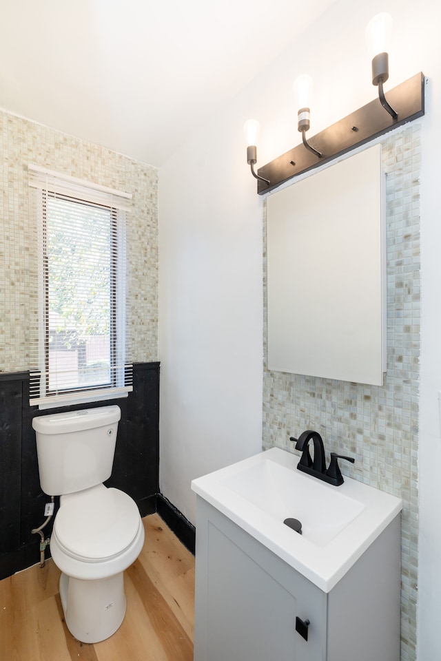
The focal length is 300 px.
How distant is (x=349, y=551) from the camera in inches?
28.1

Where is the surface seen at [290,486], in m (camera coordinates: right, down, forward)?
(0.26, 0.57, 1.10)

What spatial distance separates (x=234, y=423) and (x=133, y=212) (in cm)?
154

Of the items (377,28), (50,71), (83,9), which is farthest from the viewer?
(50,71)

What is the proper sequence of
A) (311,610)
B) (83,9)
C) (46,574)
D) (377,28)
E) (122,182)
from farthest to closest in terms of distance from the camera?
1. (122,182)
2. (46,574)
3. (83,9)
4. (377,28)
5. (311,610)

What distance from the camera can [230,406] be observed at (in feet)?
5.05

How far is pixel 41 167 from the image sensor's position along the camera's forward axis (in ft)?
5.51

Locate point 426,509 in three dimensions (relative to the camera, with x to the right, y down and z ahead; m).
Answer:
(0.59, 0.52, 0.87)

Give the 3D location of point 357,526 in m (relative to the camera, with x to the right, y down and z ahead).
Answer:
(0.36, 0.52, 0.80)

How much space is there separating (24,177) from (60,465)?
1.58 meters

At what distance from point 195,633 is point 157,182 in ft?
7.99

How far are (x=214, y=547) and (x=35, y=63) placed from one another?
81.4 inches

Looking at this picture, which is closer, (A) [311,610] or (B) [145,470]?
(A) [311,610]

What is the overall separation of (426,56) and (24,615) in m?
2.66

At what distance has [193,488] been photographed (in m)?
1.02

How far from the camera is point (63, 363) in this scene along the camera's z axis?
177 centimetres

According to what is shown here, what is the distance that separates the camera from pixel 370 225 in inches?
36.3

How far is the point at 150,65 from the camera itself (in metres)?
1.33

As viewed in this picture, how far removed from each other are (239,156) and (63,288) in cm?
122

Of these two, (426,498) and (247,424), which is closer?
(426,498)

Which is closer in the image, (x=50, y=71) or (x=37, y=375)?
(x=50, y=71)

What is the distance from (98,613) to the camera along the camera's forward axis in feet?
4.33

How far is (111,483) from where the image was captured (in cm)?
196
